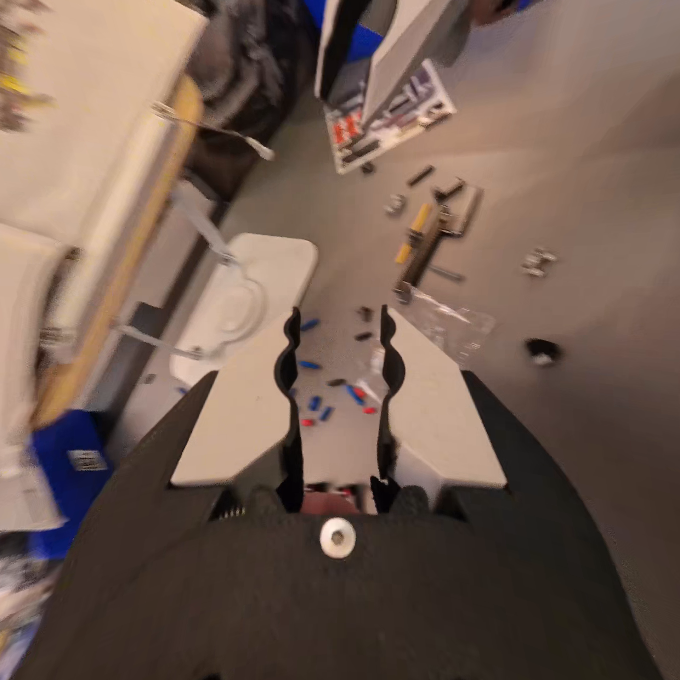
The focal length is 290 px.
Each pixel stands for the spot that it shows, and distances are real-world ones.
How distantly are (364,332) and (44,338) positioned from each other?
239 millimetres

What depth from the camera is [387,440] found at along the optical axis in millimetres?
71

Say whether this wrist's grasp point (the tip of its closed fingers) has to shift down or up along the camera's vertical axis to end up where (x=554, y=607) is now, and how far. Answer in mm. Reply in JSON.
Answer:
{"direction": "down", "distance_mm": 55}

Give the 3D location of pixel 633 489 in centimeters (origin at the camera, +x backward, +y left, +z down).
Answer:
(-17.5, -18.0, 9.2)

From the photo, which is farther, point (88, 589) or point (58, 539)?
point (58, 539)

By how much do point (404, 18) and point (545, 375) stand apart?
227 mm

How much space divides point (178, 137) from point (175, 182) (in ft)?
0.124

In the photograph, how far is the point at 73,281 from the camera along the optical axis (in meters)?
0.189

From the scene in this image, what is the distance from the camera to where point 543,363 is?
0.214 meters

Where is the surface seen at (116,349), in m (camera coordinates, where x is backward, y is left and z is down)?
(-0.484, 0.380, 0.017)

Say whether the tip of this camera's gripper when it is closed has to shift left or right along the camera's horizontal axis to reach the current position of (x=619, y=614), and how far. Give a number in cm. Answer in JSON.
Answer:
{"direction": "right", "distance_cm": 4.3}

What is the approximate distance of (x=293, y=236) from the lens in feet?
1.253

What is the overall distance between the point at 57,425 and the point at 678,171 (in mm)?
710

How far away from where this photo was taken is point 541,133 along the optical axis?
27.5 centimetres

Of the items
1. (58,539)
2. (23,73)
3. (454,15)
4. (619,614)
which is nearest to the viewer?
(619,614)

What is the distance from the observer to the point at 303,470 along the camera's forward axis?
0.272 metres

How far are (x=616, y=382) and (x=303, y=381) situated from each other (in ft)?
0.830

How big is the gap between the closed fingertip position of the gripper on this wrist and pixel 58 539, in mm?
338

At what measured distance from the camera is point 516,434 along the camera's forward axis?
0.236ft

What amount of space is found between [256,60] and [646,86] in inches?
17.96

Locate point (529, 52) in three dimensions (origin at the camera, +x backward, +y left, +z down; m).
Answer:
(-0.310, -0.206, -0.312)

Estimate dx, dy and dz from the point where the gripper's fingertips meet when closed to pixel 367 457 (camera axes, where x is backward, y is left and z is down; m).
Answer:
(-0.099, -0.024, 0.119)

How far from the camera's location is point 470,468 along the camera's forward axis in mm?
64

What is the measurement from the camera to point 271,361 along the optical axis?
0.097m

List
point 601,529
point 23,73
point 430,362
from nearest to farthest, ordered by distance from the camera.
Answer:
point 430,362 → point 601,529 → point 23,73

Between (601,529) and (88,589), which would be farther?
(601,529)

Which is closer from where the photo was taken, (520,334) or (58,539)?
(520,334)
